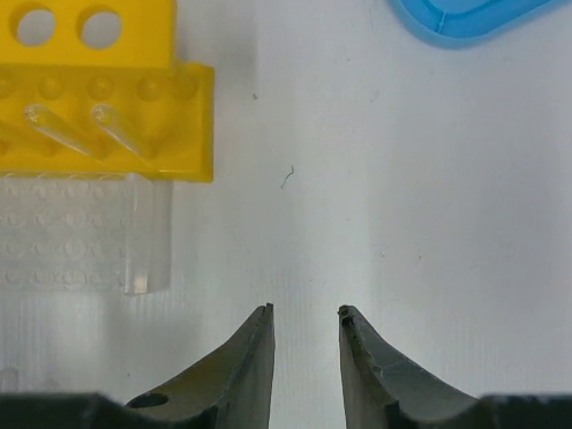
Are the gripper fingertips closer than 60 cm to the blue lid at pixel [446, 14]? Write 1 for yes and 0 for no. 1
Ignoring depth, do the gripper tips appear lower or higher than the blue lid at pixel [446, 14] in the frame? lower
